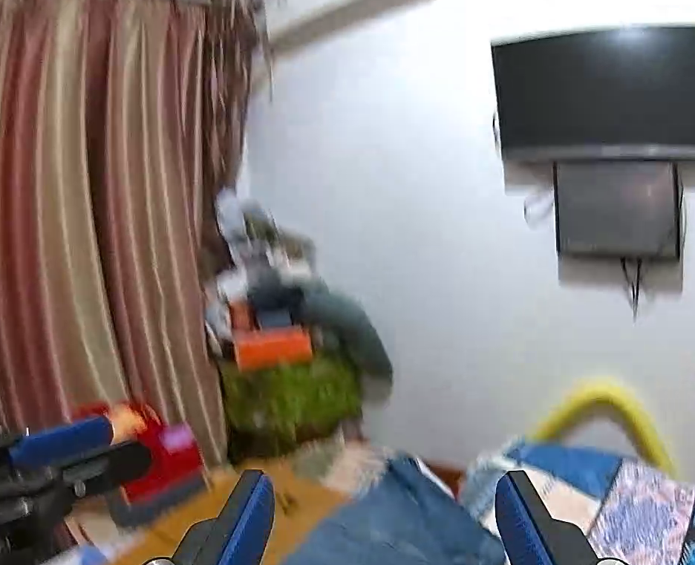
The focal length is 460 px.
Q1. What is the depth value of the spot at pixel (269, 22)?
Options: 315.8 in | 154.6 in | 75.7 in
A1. 75.7 in

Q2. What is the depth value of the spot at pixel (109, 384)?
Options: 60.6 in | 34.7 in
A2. 60.6 in

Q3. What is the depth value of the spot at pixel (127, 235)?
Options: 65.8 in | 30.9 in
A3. 65.8 in

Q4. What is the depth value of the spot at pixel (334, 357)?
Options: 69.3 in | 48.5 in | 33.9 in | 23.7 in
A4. 69.3 in

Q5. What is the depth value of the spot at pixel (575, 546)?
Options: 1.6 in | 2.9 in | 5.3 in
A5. 2.9 in

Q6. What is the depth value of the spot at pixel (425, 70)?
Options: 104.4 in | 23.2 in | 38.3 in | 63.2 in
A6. 63.2 in

